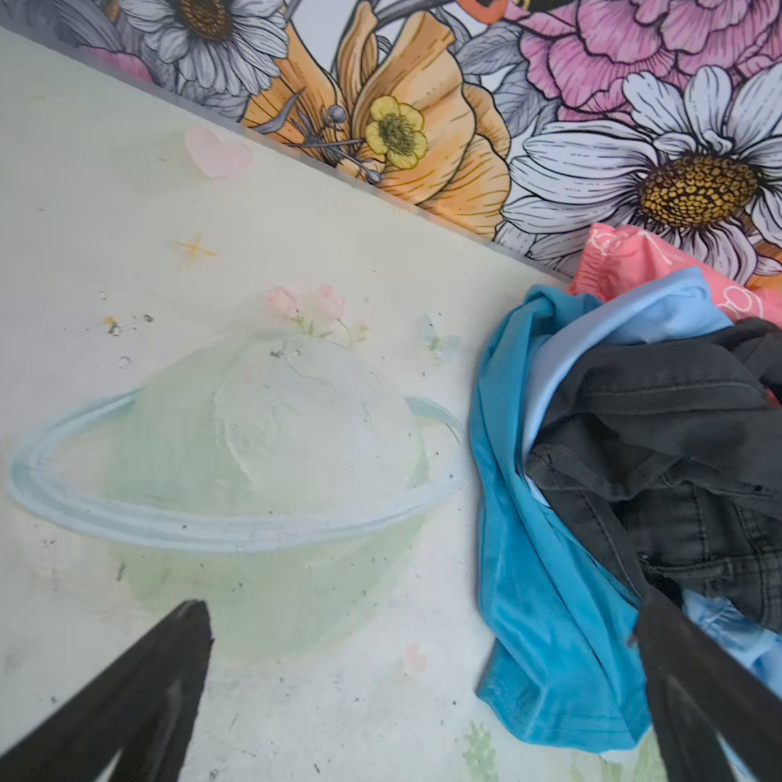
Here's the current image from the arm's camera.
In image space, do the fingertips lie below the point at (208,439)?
Yes.
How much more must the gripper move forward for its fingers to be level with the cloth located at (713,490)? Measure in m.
In the gripper's forward direction, the gap from the tips to the cloth located at (713,490) measures 0.169 meters.
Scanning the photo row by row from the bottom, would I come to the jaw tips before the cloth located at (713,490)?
Yes.
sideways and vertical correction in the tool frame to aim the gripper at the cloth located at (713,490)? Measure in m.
To center the cloth located at (713,490) on the tool axis, the gripper moves 0.196 meters right and 0.109 meters down.
